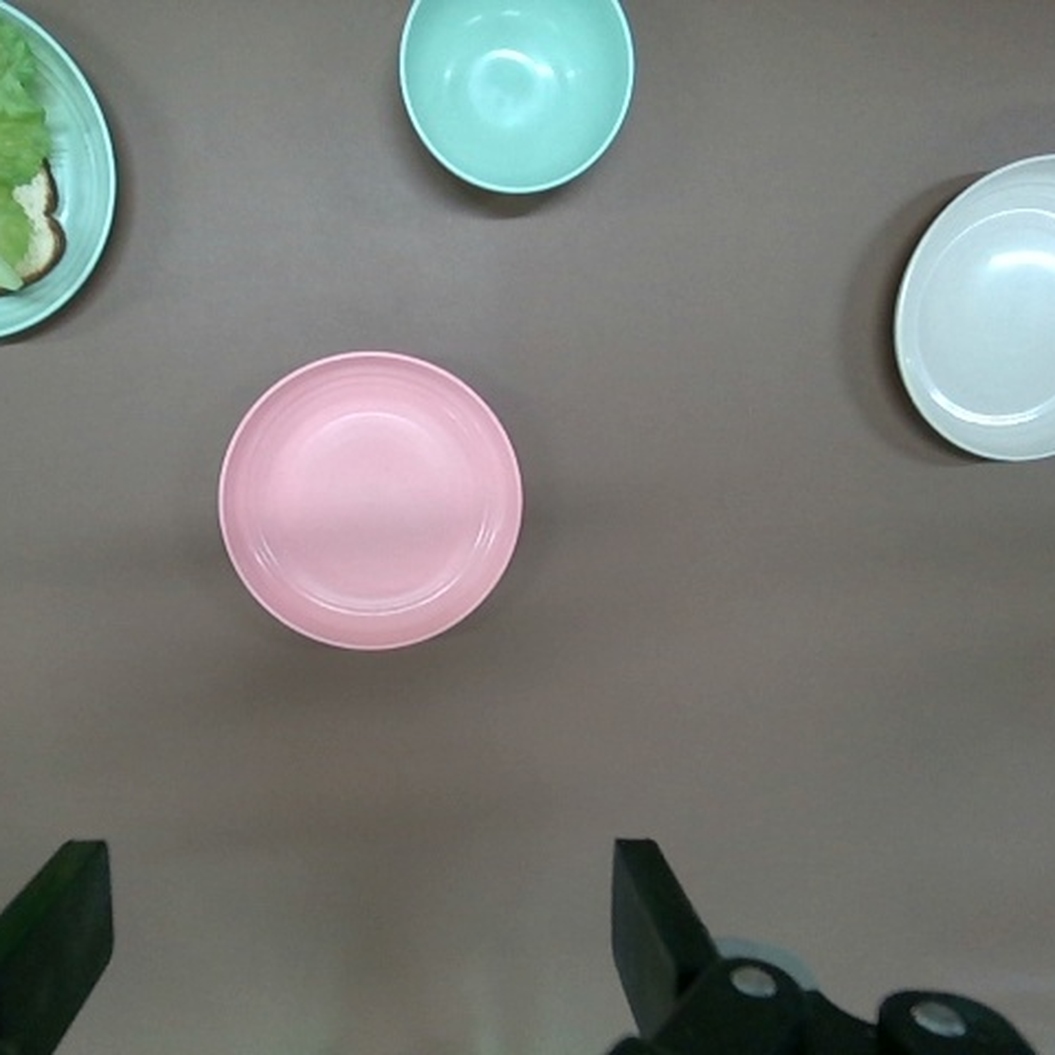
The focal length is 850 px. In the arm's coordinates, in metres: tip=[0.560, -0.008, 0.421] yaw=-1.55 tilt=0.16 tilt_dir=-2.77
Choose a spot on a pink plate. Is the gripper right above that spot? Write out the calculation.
Pink plate: pixel (372, 502)
Spot straight below the gripper: (366, 480)
Gap right in the picture ≈ 0.004 m
Gap up in the picture ≈ -0.015 m
Picture right, in the arm's axes = (cos(yaw), sin(yaw)) = (cos(-1.55), sin(-1.55)) = (0.021, -1.000)
Picture up, in the arm's axes = (-sin(yaw), cos(yaw)) = (1.000, 0.021)
Move = gap right × picture right + gap up × picture up = 0.004 × (0.021, -1.000) + (-0.015) × (1.000, 0.021) = (-0.015, -0.004) m
Goal = tip + move = (0.560, -0.008) + (-0.015, -0.004) = (0.545, -0.012) m
Length of the move = √((-0.015)² + (-0.004)²) = 0.016 m
Lined up (within 0.02 m)? 0.016 < 0.02, so yes
